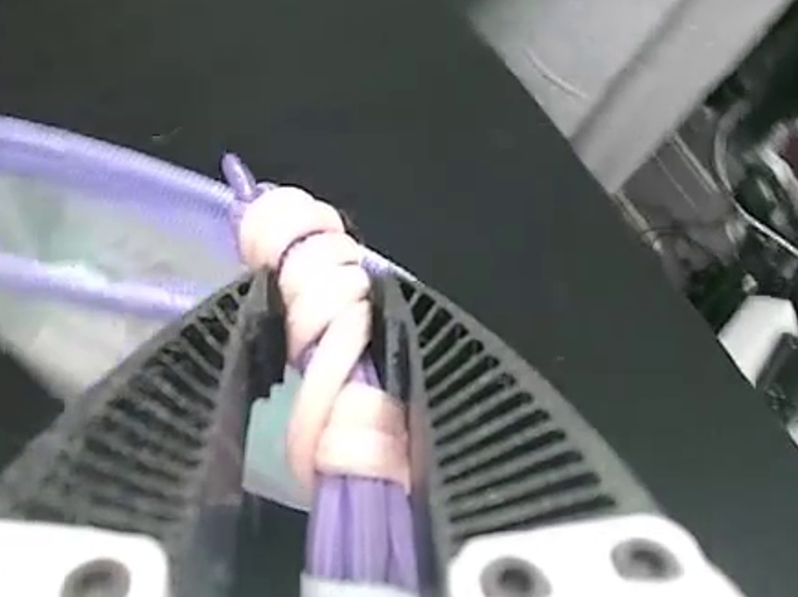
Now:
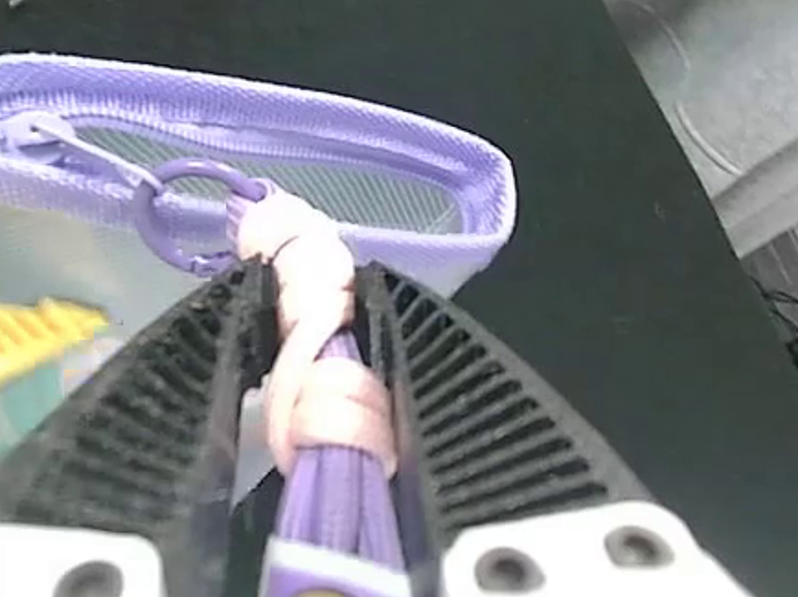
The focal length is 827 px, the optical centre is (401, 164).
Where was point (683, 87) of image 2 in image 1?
[524, 30]
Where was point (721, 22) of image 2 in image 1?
out of view
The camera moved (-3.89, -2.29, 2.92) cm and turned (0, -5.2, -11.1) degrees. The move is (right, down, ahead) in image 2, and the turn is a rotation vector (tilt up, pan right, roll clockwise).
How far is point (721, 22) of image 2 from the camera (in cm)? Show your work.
Same point in image 1: out of view, so can't triangulate
Estimated depth ≈ 60.6 cm
